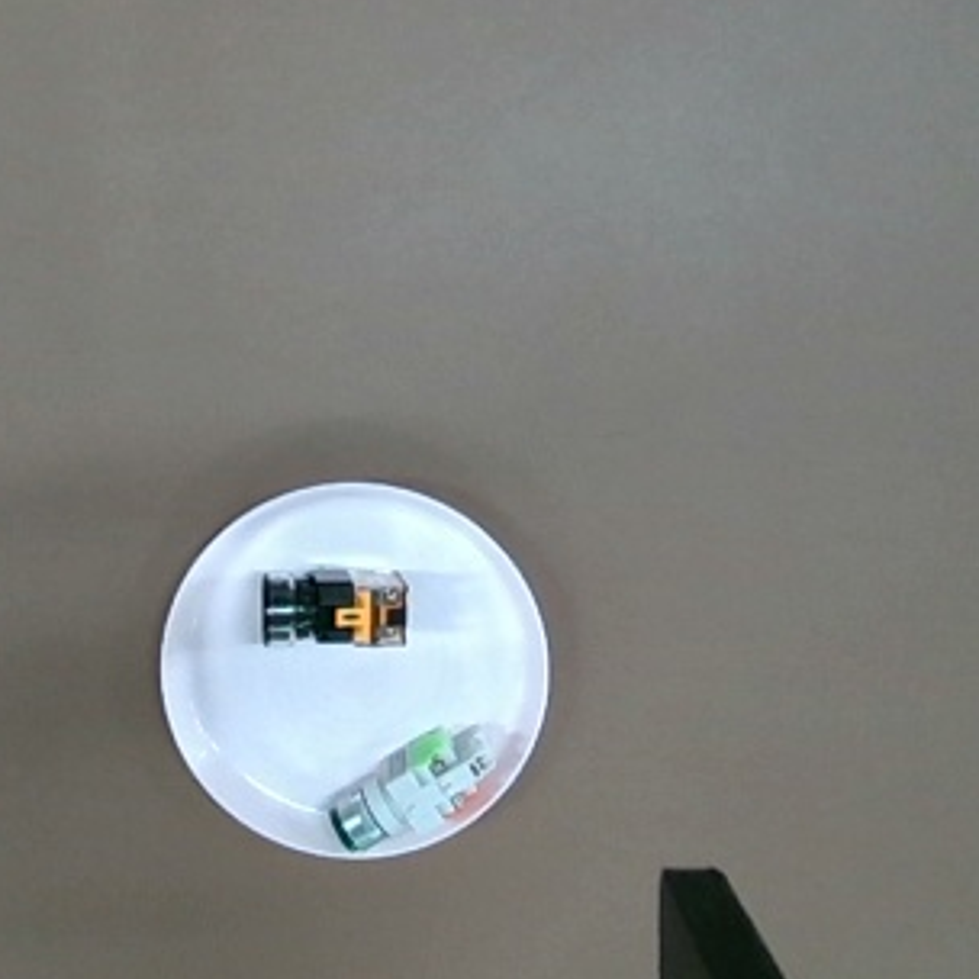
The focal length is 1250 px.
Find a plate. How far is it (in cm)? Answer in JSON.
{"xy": [278, 726], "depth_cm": 61.3}
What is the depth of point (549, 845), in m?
0.619
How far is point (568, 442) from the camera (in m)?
0.596
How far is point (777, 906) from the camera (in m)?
0.620
